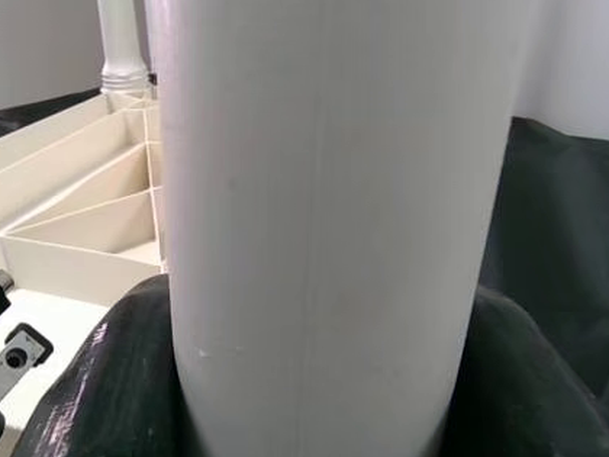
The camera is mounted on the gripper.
Query: How far off is pixel (299, 444) from whoever took this picture? [m]
Result: 0.061 m
Query: If I'm looking through this camera, how far away is pixel (572, 141)? [m]
Result: 0.514 m
Query: So how far away from us is pixel (144, 77) in this picture? [m]
Result: 0.579 m
Query: How far is pixel (466, 335) to pixel (125, 150)? [m]
Result: 0.553 m
Query: Identify the one closer to the camera: pixel (226, 227) or pixel (125, 150).
Result: pixel (226, 227)
Query: dist pixel (144, 77) to pixel (226, 227)? [m]
Result: 0.566 m
Query: Which is the closer of the two, pixel (109, 92) or pixel (466, 335)?
Result: pixel (466, 335)
